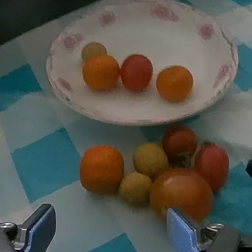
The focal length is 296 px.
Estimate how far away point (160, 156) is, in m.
0.215
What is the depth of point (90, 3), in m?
0.360
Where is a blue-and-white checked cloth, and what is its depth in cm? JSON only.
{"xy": [43, 165], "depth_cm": 24.6}
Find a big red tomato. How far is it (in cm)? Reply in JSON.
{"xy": [181, 195], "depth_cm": 18.1}
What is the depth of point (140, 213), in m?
0.213
